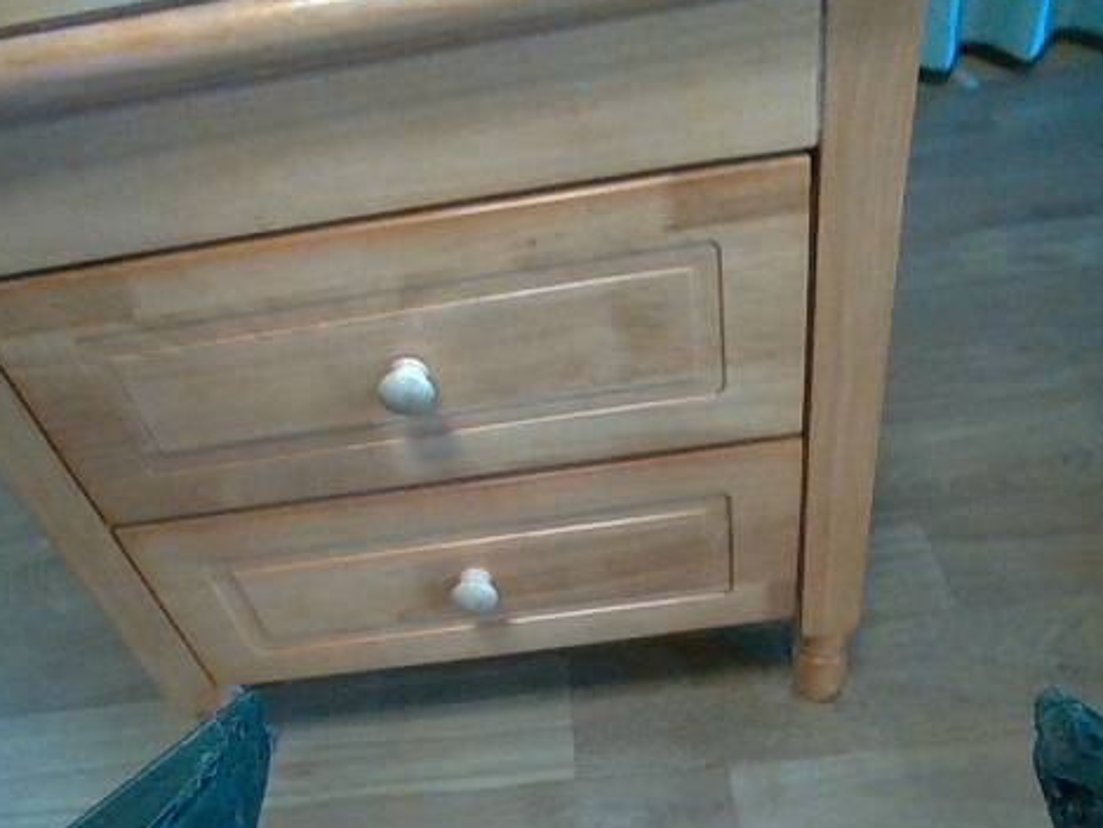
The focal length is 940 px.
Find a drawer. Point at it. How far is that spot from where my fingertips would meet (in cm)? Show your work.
Where the fingertips would meet: pixel (630, 718), depth: about 10.0 cm
Drawer: pixel (626, 318), depth: about 42.6 cm
Forward = object depth - fingertip depth = 42.6 - 10.0 = 32.6 cm
Right of the fingertips: about 2.4 cm
Down from the fingertips: about -10.8 cm
Straight-line distance = sqrt(forward^2 + right^2 + down^2) = sqrt(32.6^2 + 2.4^2 + (-10.8)^2) = 34.4 cm
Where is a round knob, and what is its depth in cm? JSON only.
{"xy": [405, 389], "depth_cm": 42.7}
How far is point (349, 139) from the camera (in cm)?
36.3
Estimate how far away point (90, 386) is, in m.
0.442
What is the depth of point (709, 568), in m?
0.547
